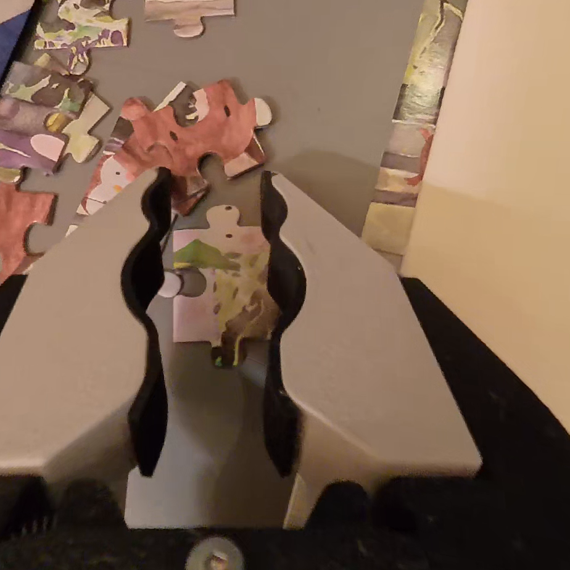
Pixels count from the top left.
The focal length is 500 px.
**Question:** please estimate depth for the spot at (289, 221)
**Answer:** 112 millimetres

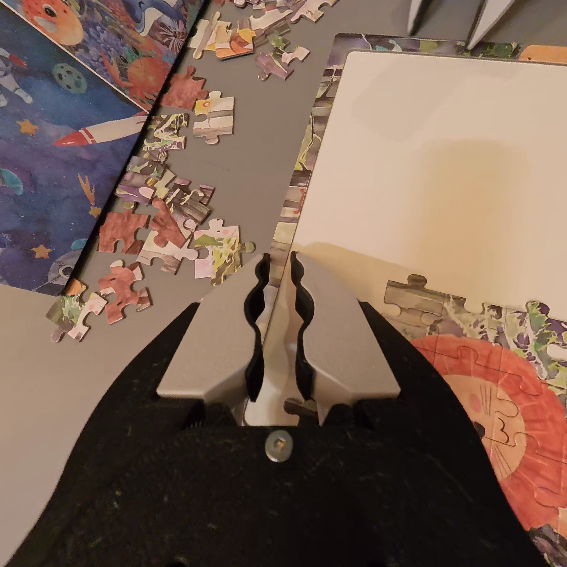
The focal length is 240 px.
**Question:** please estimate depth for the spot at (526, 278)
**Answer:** 135 millimetres

